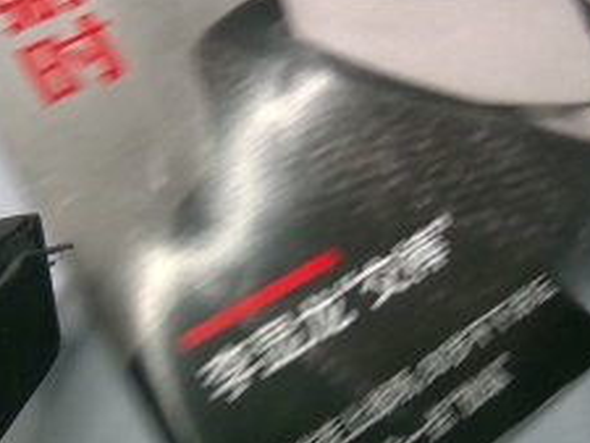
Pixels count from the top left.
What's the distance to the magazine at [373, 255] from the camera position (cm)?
10.4 centimeters.
